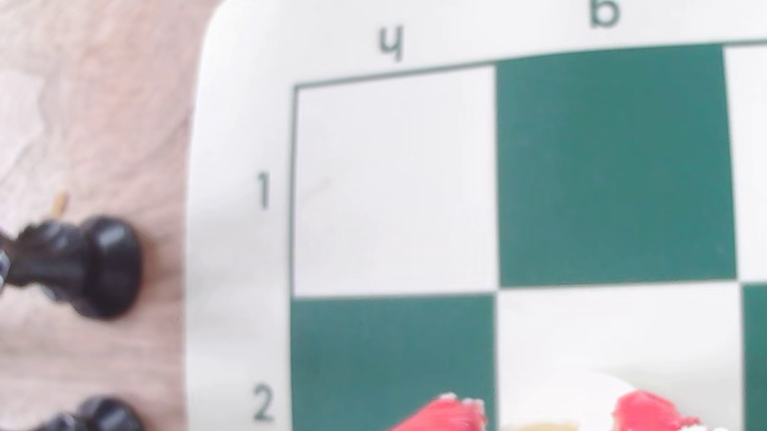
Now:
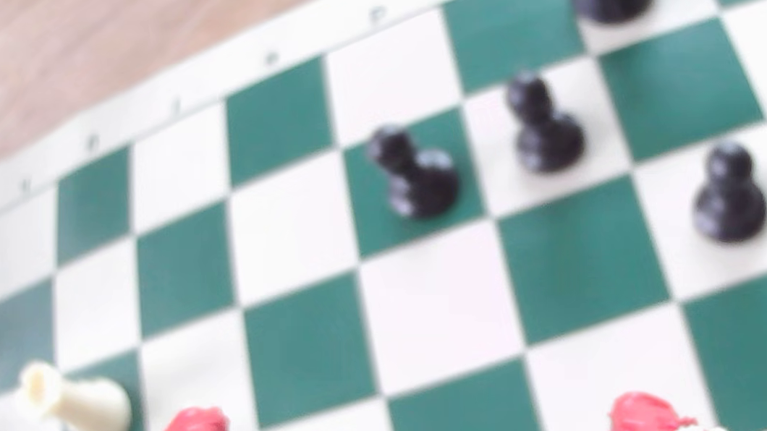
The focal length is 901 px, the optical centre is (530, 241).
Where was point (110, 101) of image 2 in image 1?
out of view
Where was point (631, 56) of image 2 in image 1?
out of view
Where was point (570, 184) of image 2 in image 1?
out of view
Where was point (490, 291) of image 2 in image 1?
out of view
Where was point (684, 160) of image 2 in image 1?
out of view
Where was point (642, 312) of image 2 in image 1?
out of view
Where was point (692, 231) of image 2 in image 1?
out of view
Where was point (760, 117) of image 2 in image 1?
out of view
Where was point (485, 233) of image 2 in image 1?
out of view
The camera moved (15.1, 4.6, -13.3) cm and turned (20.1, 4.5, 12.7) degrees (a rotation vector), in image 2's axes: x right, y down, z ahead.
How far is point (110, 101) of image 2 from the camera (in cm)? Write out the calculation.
Match in image 1: out of view, so can't triangulate
Estimated depth ≈ 28.5 cm
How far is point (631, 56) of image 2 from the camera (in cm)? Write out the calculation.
Match in image 1: out of view, so can't triangulate
Estimated depth ≈ 23.6 cm
